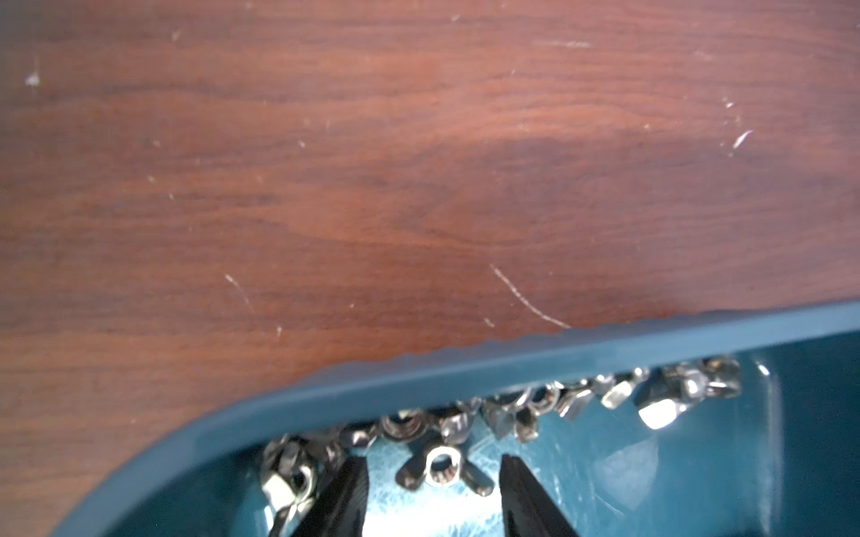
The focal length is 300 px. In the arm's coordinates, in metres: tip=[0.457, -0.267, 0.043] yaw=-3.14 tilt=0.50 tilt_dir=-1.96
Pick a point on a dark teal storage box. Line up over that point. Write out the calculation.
Dark teal storage box: at (754, 465)
Spot straight below the gripper: (423, 441)
Offset right in the picture ≈ 0.155 m
Offset up in the picture ≈ -0.025 m
Picture right, in the arm's axes = (cos(yaw), sin(yaw)) = (cos(-3.14), sin(-3.14)) = (-1.000, -0.002)
Picture up, in the arm's axes = (-sin(yaw), cos(yaw)) = (0.002, -1.000)
Move = offset right × picture right + offset up × picture up = 0.155 × (-1.000, -0.002) + (-0.025) × (0.002, -1.000) = (-0.155, 0.025) m
Target = tip + move = (0.457, -0.267) + (-0.155, 0.025) = (0.302, -0.242) m
Length of the move = √((-0.155)² + 0.025²) = 0.157 m
Lined up to begin with (within 0.02 m)? 0.157 ≥ 0.02, so no
